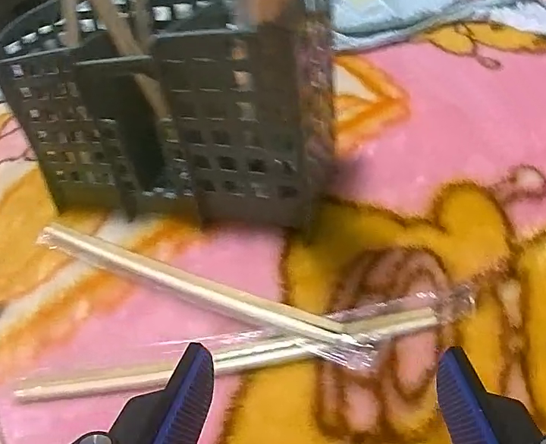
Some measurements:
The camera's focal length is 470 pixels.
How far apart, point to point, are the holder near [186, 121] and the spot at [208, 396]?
Estimated: 12.9 centimeters.
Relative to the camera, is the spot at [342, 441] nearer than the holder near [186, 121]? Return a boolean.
true
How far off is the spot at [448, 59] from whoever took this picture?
The depth is 35.8 centimeters.
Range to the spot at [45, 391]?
18.3 centimeters or so.
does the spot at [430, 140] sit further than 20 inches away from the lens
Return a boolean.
false
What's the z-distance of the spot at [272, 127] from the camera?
It's roughly 19.3 centimeters from the lens.
